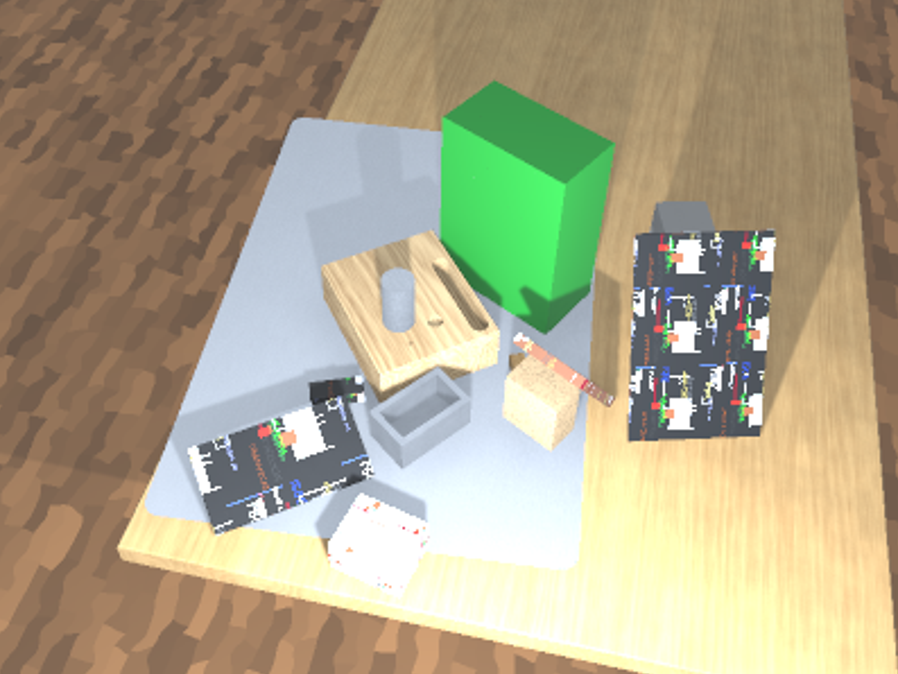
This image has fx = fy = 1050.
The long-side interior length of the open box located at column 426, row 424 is 8 cm.
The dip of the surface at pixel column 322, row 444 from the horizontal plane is 24°.
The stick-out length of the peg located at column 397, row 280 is 7 cm.
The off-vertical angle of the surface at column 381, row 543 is 90°.
